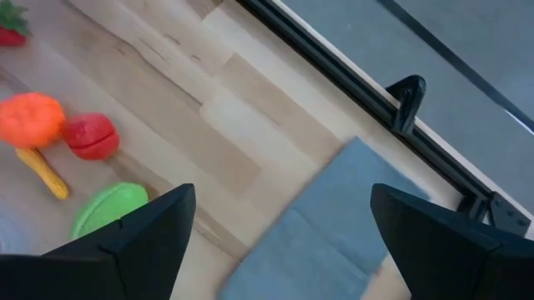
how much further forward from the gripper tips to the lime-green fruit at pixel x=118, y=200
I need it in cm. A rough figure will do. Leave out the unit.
11

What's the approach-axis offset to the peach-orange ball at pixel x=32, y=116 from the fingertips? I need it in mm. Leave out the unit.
134

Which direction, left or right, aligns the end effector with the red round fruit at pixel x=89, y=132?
left

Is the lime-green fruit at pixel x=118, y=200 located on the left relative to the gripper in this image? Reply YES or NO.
YES

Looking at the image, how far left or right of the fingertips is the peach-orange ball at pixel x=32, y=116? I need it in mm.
216 left

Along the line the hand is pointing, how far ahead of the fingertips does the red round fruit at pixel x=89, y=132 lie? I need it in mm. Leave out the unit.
134

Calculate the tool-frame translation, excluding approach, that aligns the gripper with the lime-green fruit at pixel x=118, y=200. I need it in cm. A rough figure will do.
14 left, 7 down

